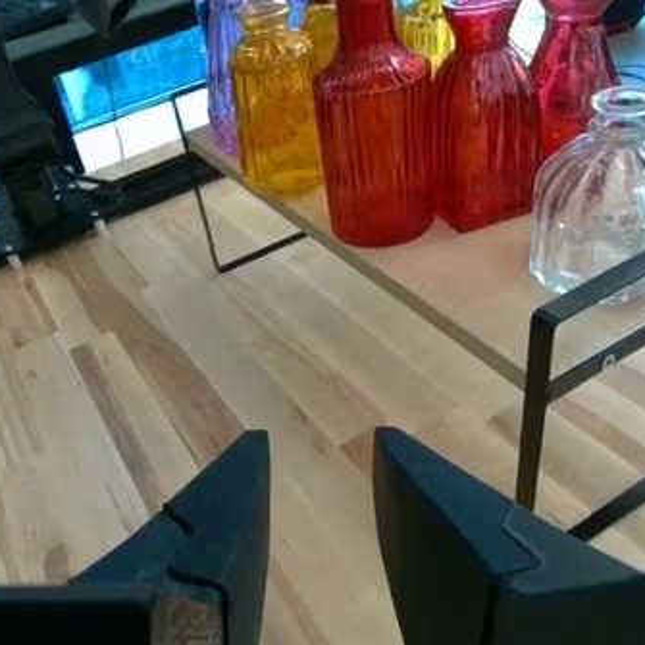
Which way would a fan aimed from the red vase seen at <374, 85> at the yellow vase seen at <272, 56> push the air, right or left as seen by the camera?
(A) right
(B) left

(B)

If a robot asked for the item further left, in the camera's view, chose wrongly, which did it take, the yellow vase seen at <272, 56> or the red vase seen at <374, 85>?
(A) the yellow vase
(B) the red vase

(B)

